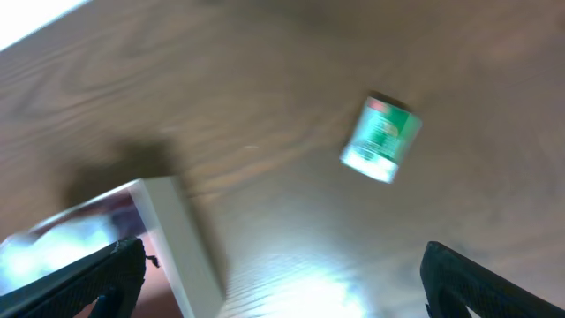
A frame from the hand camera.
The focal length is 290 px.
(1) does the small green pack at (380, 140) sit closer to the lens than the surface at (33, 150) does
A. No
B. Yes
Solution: B
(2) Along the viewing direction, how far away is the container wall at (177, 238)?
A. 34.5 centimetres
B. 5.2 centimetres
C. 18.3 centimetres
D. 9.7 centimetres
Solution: A
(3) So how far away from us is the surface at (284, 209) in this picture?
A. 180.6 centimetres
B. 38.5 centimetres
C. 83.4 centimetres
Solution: B
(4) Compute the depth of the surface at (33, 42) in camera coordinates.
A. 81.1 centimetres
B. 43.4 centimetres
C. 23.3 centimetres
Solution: B
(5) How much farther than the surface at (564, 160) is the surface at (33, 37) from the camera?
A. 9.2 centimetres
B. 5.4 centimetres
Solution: A
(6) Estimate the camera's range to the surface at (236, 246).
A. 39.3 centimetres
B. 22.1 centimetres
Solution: A
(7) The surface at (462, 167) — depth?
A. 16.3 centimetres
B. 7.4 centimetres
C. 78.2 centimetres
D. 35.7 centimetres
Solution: D
